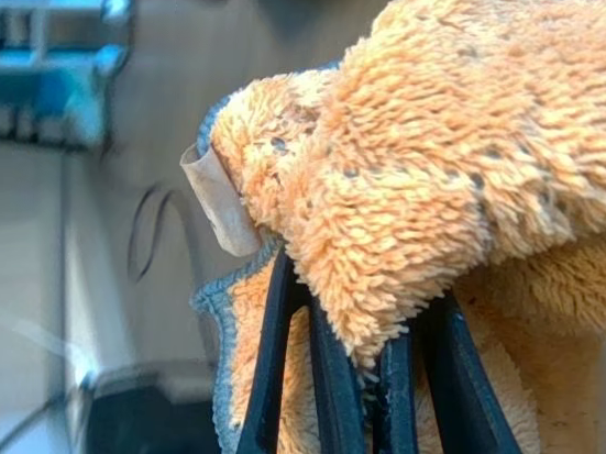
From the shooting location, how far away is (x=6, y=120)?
2.042m

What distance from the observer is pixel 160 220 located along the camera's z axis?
1263 millimetres

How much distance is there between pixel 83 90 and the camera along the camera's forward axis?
175.2 cm

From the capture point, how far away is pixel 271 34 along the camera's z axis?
0.724m

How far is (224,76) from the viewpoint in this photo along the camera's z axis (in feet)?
2.858

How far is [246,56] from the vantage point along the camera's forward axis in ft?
2.593

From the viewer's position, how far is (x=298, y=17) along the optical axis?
0.657m
